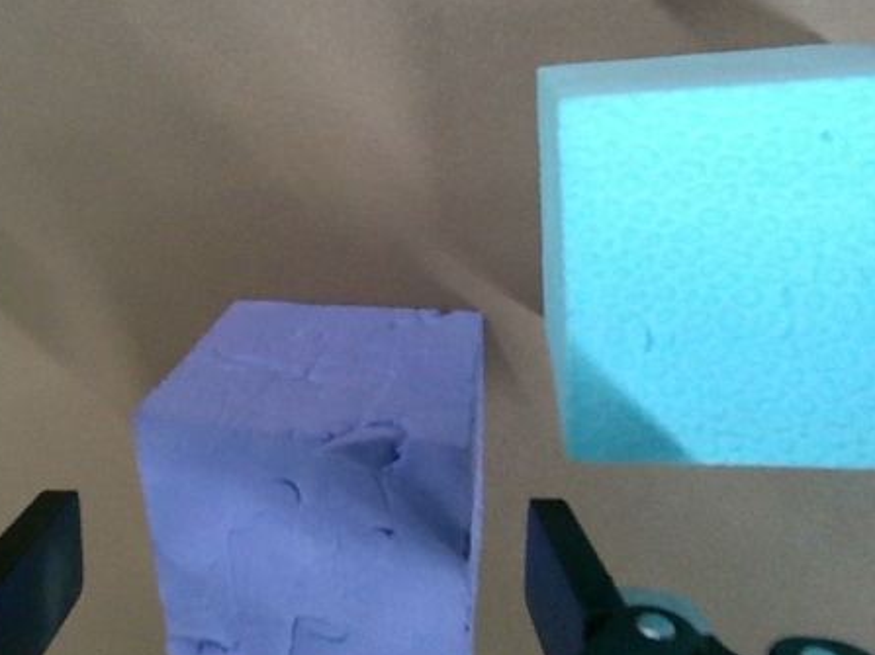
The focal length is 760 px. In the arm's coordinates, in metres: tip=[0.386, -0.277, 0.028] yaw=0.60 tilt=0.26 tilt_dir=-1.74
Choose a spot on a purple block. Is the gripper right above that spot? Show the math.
Purple block: pixel (327, 499)
Spot straight below the gripper: (305, 537)
Gap right in the picture ~ 0.011 m
Gap up in the picture ~ 0.025 m
Picture right, in the arm's axes = (cos(yaw), sin(yaw)) = (cos(0.60), sin(0.60)) = (0.825, 0.565)
Picture up, in the arm's axes = (-sin(yaw), cos(yaw)) = (-0.565, 0.825)
Move = gap right * picture right + gap up * picture up = 0.011 * (0.825, 0.565) + 0.025 * (-0.565, 0.825) = (-0.005, 0.027) m
Goal = tip + move = (0.386, -0.277) + (-0.005, 0.027) = (0.381, -0.250) m
Length of the move = sqrt((-0.005)**2 + 0.027**2) = 0.027 m
Lined up (within 0.02 m)? 0.027 >= 0.02, so no
